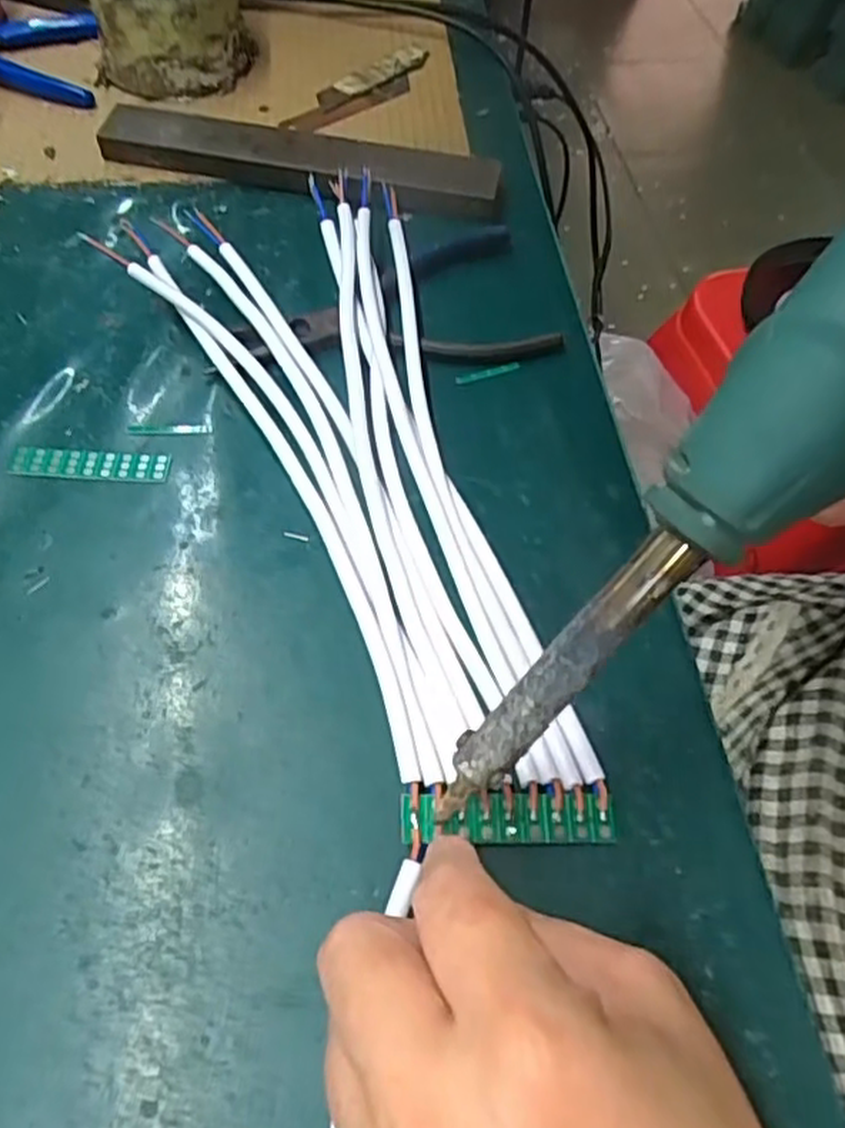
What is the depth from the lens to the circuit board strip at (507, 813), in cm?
23.5
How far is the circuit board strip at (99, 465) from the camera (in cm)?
31.5
